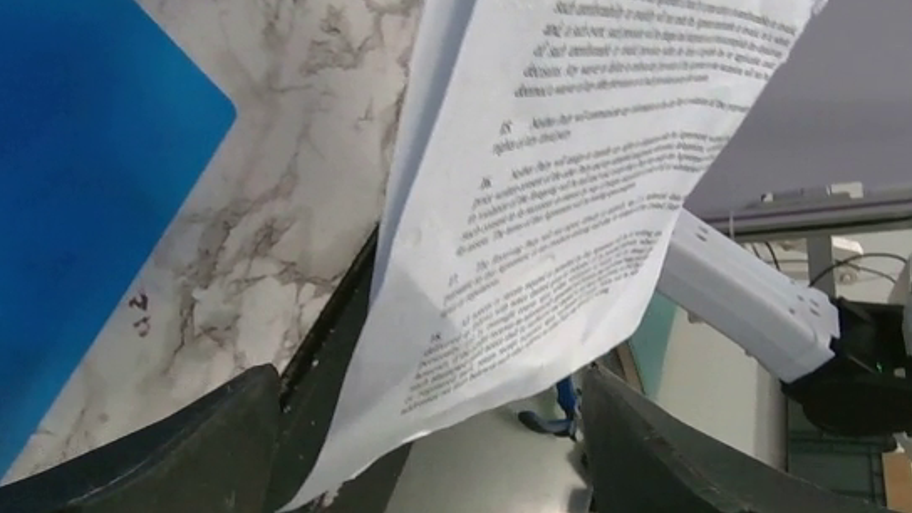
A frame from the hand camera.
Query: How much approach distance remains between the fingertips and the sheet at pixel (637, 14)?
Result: About 70 millimeters
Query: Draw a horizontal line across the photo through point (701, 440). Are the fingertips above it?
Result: Yes
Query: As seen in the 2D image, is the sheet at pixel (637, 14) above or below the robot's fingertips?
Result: Above
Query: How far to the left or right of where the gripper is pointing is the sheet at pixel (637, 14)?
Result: 49 millimeters right
